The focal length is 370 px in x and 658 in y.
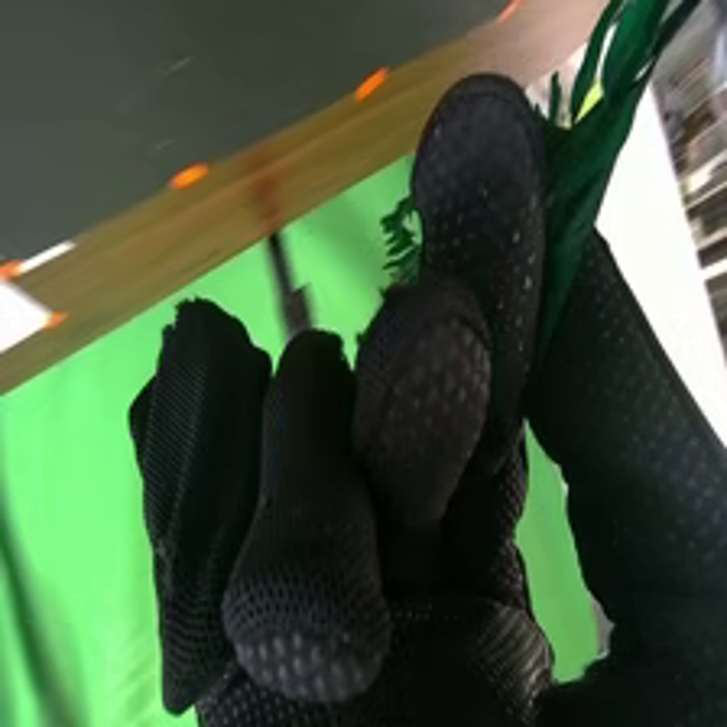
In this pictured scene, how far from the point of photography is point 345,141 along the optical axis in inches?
14.16

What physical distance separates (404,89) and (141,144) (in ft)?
0.75

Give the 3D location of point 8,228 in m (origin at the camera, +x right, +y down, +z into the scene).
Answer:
(-0.213, -0.044, 0.217)

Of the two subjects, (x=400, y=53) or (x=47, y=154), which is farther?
(x=400, y=53)

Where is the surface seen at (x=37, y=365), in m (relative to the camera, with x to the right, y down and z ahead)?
(-0.307, 0.002, 0.338)

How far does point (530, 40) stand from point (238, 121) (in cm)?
34.0

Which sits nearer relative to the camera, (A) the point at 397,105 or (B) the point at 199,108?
(B) the point at 199,108

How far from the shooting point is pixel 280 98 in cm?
26.7

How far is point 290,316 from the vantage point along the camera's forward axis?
0.41m

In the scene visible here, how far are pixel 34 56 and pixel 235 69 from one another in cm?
9.5

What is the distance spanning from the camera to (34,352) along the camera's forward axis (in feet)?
1.06

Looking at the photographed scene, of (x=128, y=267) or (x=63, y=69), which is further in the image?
(x=128, y=267)

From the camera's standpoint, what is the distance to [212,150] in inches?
10.42

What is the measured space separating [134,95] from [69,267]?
0.405 ft

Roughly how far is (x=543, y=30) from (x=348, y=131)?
0.812 feet

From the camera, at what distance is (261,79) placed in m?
0.24

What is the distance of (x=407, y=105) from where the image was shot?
0.38 meters

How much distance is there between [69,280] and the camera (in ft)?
0.92

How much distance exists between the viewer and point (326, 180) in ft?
1.30

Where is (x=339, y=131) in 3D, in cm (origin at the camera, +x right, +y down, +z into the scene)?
(-2.6, -12.0, 34.1)

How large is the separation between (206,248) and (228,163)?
0.09m
